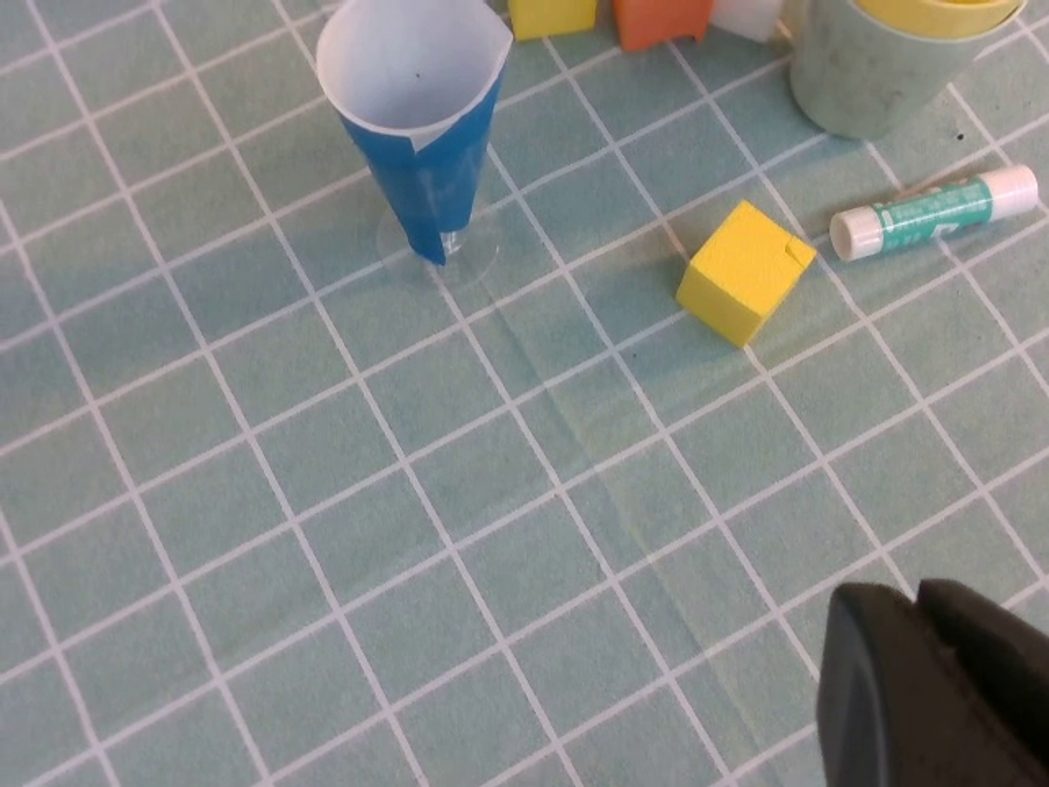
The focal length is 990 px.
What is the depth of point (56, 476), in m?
0.394
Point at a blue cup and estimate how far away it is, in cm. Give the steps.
Pixel: (410, 69)
Endpoints: (330, 102), (488, 139)
Apparent size = sqrt((488 - 330)^2 + (139 - 102)^2) = 162 px
True size ≈ 5.3 cm
Distance from the camera = focal length * true size / apparent size = 990 * 5.3 / 162 = 32.4 cm
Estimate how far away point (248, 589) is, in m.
0.380
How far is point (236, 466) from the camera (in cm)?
39.5
